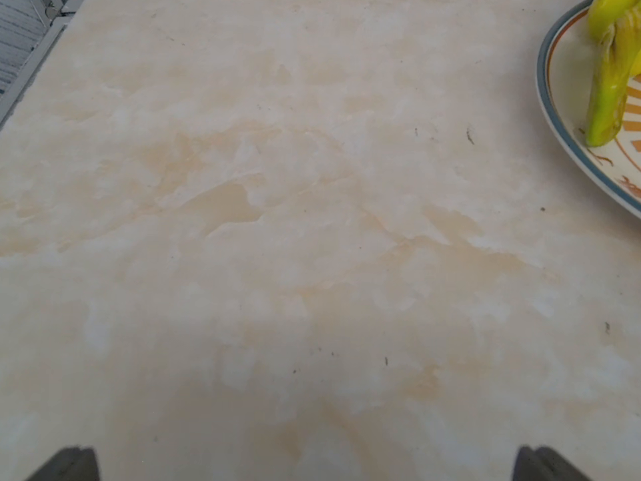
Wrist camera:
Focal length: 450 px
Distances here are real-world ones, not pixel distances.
**How far apart, point to point, are pixel 416,357 and pixel 451,389?**
15 millimetres

**How far back from the lens is pixel 637,423?**
168 millimetres

**the depth at pixel 451,389?**
174 millimetres

**If you measured straight from pixel 273,180 to pixel 126,394 with a ruler, what would you get?**
112 millimetres

